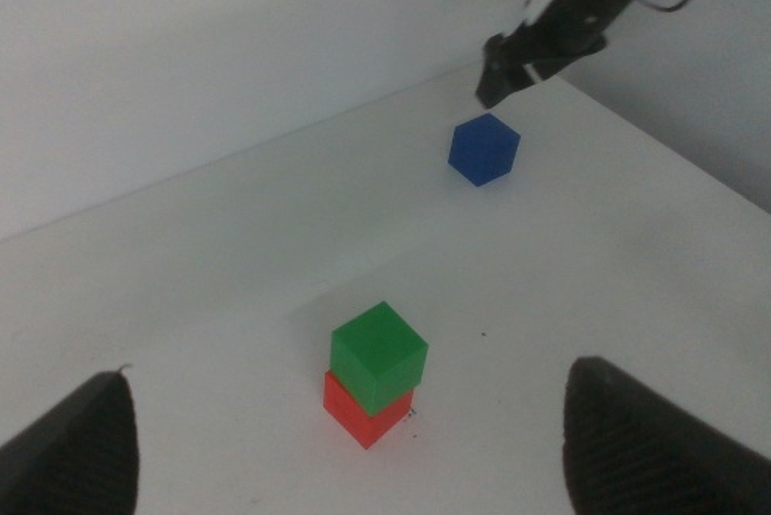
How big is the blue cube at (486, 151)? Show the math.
True span ~ 7.3 cm
Edge pixels: (456, 127), (510, 170)
Apparent span = sqrt((510 - 456)**2 + (170 - 127)**2) = 69 px
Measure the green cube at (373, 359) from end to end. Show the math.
True span ~ 6.5 cm
Edge pixels: (341, 382), (414, 331)
Apparent span = sqrt((414 - 341)**2 + (382 - 331)**2) = 89 px
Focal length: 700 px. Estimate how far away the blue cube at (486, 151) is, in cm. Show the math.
Depth = focal length * true span / apparent span = 700 * 7.3 / 69 = 74.1 cm
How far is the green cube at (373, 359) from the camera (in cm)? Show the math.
Depth = focal length * true span / apparent span = 700 * 6.5 / 89 = 51.1 cm
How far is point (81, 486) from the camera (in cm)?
9.5
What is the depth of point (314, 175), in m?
0.76
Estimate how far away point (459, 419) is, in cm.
56.3
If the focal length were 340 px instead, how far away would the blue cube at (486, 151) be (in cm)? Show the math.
Depth = focal length * true span / apparent span = 340 * 7.3 / 69 = 36.0 cm
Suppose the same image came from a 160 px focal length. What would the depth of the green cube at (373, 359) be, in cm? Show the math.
Depth = focal length * true span / apparent span = 160 * 6.5 / 89 = 11.7 cm
